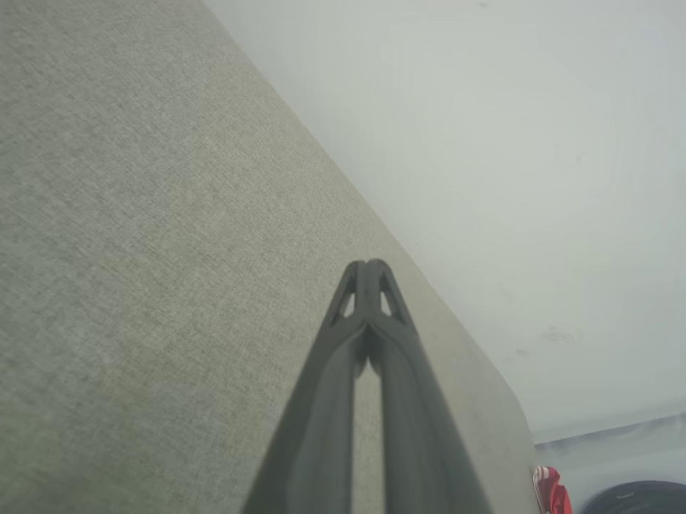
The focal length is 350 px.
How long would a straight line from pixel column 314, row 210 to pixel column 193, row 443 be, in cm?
20.5 centimeters.

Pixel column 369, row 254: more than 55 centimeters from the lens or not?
No.

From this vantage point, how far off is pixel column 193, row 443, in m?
0.164 meters.

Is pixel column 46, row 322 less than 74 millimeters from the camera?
No.

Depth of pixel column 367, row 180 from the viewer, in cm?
62.4 centimeters.

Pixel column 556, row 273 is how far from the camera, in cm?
68.4 centimeters.

